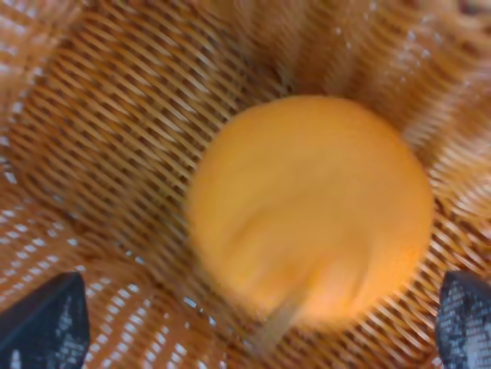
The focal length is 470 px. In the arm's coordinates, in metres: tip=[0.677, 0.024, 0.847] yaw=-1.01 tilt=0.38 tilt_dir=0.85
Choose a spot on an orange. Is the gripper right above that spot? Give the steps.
Orange: pixel (311, 203)
Spot straight below the gripper: (270, 238)
Offset right in the picture ≈ 0.016 m
Offset up in the picture ≈ 0.023 m
Picture right, in the arm's axes = (cos(yaw), sin(yaw)) = (cos(-1.01), sin(-1.01)) = (0.532, -0.847)
Picture up, in the arm's axes = (-sin(yaw), cos(yaw)) = (0.847, 0.532)
Move = offset right × picture right + offset up × picture up = 0.016 × (0.532, -0.847) + 0.023 × (0.847, 0.532) = (0.028, -0.001) m
Goal = tip + move = (0.677, 0.024) + (0.028, -0.001) = (0.705, 0.023) m
Length of the move = √(0.028² + (-0.001)²) = 0.028 m
Lined up (within 0.02 m)? 0.028 ≥ 0.02, so no
